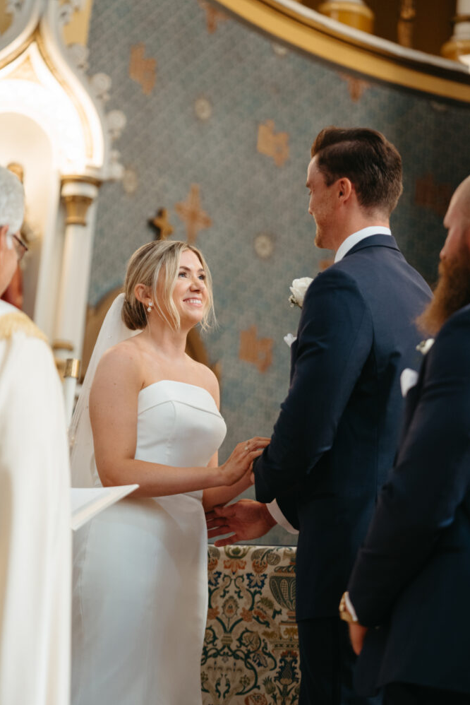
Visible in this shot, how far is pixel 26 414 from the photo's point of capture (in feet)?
7.36

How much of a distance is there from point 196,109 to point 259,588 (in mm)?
5462

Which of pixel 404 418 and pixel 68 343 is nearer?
pixel 404 418

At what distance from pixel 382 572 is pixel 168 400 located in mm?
1543

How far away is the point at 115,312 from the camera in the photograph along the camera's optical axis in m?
3.66

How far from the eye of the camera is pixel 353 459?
2.41 meters

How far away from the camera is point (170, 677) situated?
9.77 ft

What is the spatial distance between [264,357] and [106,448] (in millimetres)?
5138

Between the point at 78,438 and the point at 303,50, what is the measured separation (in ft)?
20.8

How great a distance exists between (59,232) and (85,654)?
4388 millimetres

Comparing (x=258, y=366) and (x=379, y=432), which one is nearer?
(x=379, y=432)

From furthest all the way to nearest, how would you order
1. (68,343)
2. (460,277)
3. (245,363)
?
1. (245,363)
2. (68,343)
3. (460,277)

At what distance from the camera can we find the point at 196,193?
25.6ft

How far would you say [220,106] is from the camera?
26.5 feet

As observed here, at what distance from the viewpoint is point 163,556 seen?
10.0 feet

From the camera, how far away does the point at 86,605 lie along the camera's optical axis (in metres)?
2.94

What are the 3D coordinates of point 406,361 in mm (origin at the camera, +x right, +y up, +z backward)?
(482, -25, -2498)

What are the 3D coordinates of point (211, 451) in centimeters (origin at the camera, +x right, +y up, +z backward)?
(-9, -37, -333)

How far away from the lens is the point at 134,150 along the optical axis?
288 inches

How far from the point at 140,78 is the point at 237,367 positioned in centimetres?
260

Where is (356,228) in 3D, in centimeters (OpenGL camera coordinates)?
(39, 39, -281)

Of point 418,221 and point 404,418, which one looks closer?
point 404,418

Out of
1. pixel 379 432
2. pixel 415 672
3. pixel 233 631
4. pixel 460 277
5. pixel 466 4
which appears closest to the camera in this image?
pixel 415 672
